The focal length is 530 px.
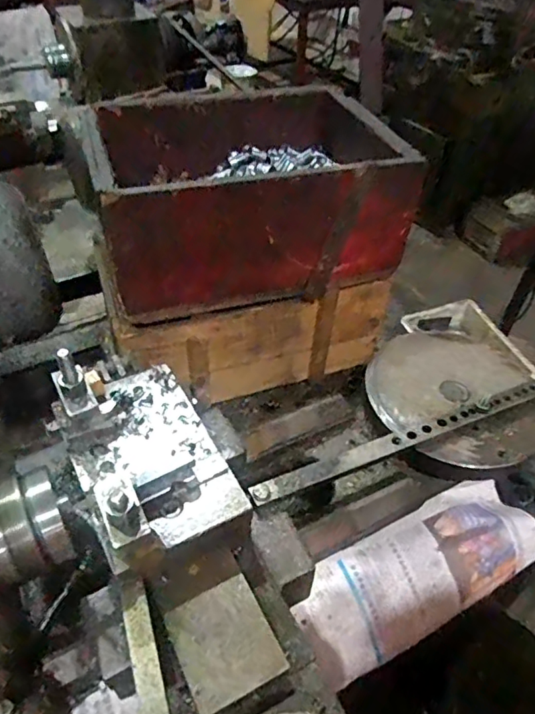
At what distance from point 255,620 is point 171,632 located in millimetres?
62

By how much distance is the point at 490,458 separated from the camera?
52.3 centimetres

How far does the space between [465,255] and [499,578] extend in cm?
210.8

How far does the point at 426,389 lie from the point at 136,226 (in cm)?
34.9

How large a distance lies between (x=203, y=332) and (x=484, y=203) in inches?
84.35

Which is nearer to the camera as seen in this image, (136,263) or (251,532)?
(251,532)

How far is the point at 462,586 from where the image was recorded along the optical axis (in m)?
0.56

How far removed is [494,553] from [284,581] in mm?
278

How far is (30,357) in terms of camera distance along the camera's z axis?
2.675 ft

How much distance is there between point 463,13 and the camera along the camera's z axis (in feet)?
6.53

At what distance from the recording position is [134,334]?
1.995ft

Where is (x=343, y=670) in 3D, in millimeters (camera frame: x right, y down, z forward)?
(74, 306, 513)

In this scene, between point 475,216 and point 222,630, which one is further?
point 475,216

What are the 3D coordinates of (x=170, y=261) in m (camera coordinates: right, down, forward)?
(-0.103, -0.101, 0.563)

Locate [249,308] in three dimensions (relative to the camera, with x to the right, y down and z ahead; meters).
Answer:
(-0.022, -0.058, 0.640)

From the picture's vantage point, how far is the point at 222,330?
0.65 metres

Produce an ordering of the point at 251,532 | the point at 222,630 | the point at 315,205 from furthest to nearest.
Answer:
1. the point at 315,205
2. the point at 251,532
3. the point at 222,630

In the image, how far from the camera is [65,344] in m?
0.83

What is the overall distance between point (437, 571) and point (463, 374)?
213 millimetres

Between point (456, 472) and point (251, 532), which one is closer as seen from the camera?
point (251, 532)

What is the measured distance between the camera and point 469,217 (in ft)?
7.90

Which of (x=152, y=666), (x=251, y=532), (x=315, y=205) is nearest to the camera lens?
(x=152, y=666)

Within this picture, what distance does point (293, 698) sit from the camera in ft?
1.20
